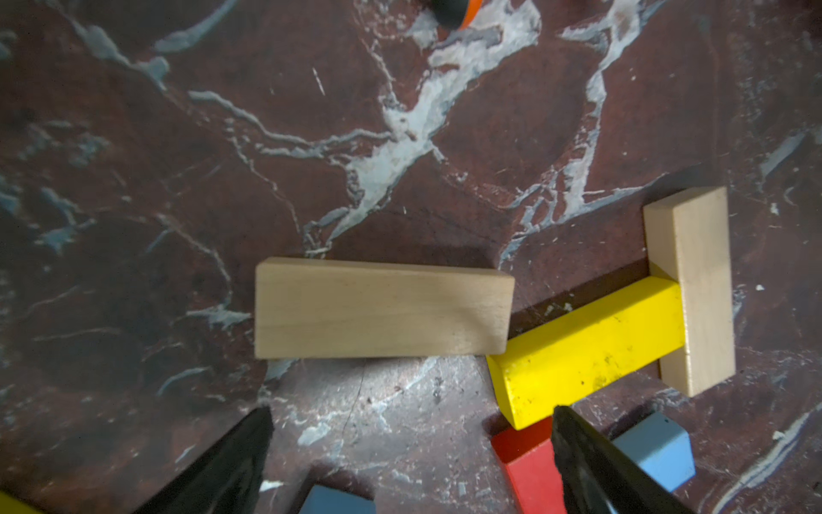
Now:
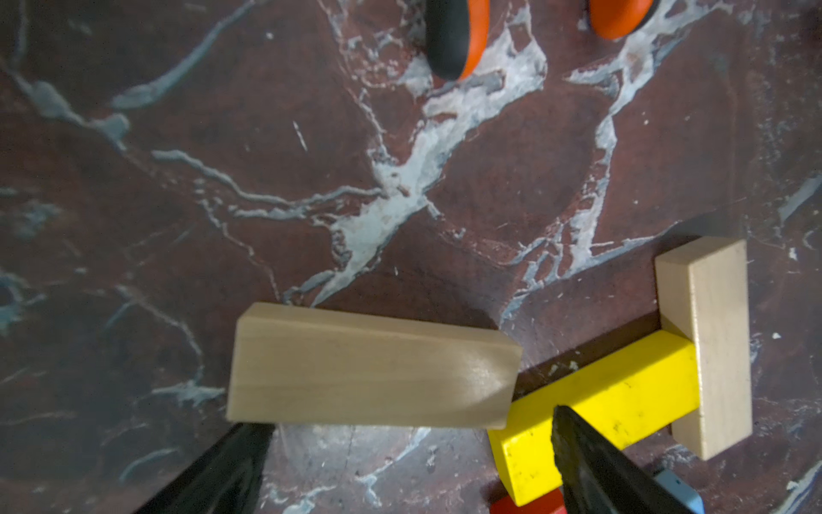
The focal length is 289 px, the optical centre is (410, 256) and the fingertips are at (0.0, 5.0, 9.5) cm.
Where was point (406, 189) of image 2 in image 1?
[414, 134]
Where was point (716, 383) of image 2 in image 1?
[700, 323]
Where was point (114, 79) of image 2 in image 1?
[156, 25]
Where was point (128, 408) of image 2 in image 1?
[166, 328]
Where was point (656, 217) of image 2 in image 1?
[644, 168]
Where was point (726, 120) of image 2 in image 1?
[709, 78]
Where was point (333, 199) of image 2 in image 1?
[348, 141]
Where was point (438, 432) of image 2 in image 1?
[443, 363]
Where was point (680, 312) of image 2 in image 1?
[666, 256]
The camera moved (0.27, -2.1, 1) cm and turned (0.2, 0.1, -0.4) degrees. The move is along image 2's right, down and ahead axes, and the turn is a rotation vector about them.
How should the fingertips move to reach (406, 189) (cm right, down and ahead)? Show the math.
In image 1: (414, 134)
Lens distortion: small
With the camera's turn undone = (414, 134) rotated by (-0.2, -0.1, 0.4) degrees = (414, 135)
Shift in y = 135 − 189 = -54 px
Pixels from centre = 135 − 256 = -121 px
Depth = (focal length × move down − pixels from centre × move ahead) ÷ shift = (289 × (-2.1) − (-121) × 1) ÷ (-54) = (-606.9 − (-121)) ÷ (-54) = -485.9 ÷ (-54) = 9.0 cm
Right of the camera = (x − centre x) × depth ÷ focal length = (406 − 410) × 9.0 ÷ 289 = -0.1 cm
Down from the camera = (y − centre y) × depth ÷ focal length = (189 − 256) × 9.0 ÷ 289 = -2.1 cm
From the fingertips = (right, down, depth) − fingertips = (-0.1, -2.1, 9.0) − (0.0, 5.0, 9.5) = (-0.1, -7.1, -0.5) cm
Is that point where the fingertips would close? no
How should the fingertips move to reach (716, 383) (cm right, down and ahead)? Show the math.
In image 1: (700, 323)
Lens distortion: small
With the camera's turn undone = (700, 323) rotated by (-0.2, -0.1, 0.4) degrees = (699, 326)
Shift in y = 326 − 383 = -57 px
Pixels from centre = 326 − 256 = 70 px
Depth = (focal length × move down − pixels from centre × move ahead) ÷ shift = (289 × (-2.1) − 70 × 1) ÷ (-57) = (-606.9 − 70) ÷ (-57) = -676.9 ÷ (-57) = 11.9 cm
Right of the camera ≈ 12.7 cm
Down from the camera ≈ 4.9 cm
From the fingertips = (right, down, depth) − fingertips = (12.7, 4.9, 11.9) − (0.0, 5.0, 9.5) = (12.7, -0.1, 2.4) cm
Is that point where the fingertips would close? no
